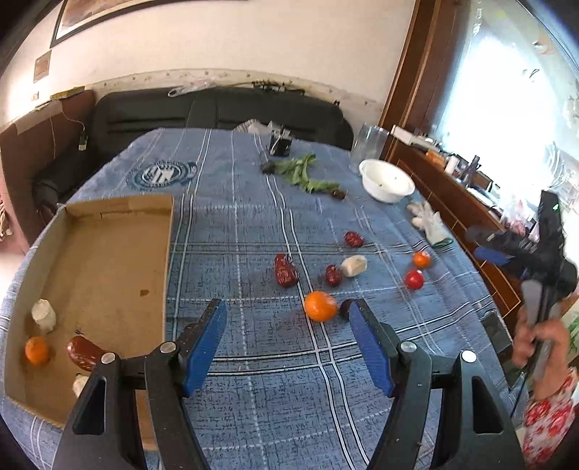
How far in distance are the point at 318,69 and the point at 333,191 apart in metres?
1.340

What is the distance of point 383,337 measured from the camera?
7.9 centimetres

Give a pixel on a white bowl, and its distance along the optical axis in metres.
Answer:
(386, 180), 0.541 metres

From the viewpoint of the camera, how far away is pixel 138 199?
0.867 ft

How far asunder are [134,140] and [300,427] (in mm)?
1584

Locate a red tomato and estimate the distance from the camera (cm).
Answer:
(414, 278), 29.4 cm

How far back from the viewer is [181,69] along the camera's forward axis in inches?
41.46

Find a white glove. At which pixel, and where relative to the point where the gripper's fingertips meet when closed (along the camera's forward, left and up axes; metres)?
(429,221), offset (0.306, -0.324, 0.085)

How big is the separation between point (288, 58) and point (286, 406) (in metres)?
1.713

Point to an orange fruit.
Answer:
(36,350)

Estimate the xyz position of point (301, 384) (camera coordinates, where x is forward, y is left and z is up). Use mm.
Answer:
(177, -12, -130)

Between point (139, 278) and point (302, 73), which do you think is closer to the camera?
point (139, 278)

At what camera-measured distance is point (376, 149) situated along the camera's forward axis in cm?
56.4

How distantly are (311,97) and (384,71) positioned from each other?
66.6cm

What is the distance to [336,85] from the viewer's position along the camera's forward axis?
1286 mm

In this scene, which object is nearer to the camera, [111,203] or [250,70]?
[111,203]

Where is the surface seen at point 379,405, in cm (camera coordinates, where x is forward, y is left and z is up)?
(16.7, -9.2, -16.4)

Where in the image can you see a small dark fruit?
(346, 308)

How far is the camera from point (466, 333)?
9.71 inches

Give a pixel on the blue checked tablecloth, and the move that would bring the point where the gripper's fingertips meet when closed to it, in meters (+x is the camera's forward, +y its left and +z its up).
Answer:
(275, 409), offset (0.024, 0.011, -0.110)

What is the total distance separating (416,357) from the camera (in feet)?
0.210

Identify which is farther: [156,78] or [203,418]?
[156,78]

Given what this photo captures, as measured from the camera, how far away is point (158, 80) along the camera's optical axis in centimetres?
105.4
